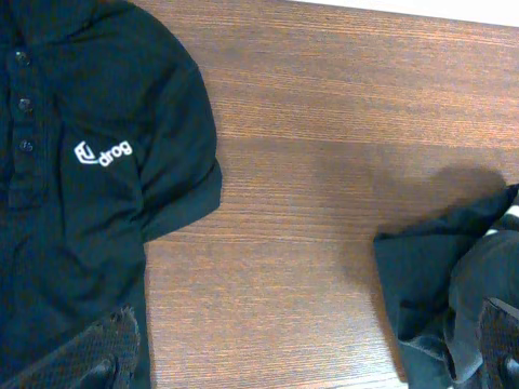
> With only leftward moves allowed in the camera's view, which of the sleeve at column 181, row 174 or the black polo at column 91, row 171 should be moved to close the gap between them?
the sleeve
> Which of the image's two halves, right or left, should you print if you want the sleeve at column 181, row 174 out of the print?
right
